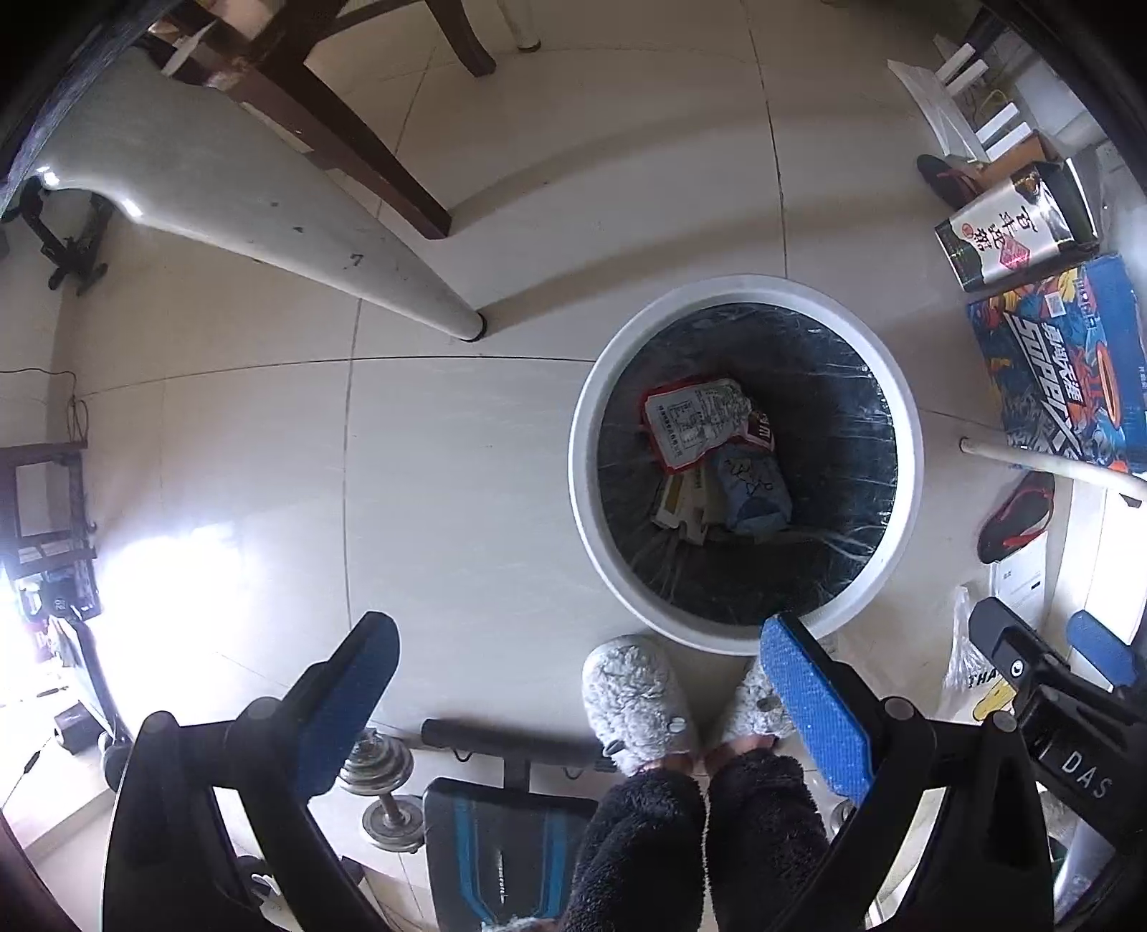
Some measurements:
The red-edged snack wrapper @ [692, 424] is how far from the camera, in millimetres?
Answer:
405 millimetres
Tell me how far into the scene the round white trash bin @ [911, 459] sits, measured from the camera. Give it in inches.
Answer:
9.6 inches
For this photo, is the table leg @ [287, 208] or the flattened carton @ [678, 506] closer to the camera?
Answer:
the table leg
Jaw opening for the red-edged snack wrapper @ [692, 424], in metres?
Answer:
0.067 metres
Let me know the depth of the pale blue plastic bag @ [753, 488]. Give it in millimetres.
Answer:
388 millimetres
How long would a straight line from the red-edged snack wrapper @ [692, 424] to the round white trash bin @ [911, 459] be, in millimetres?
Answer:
209 millimetres
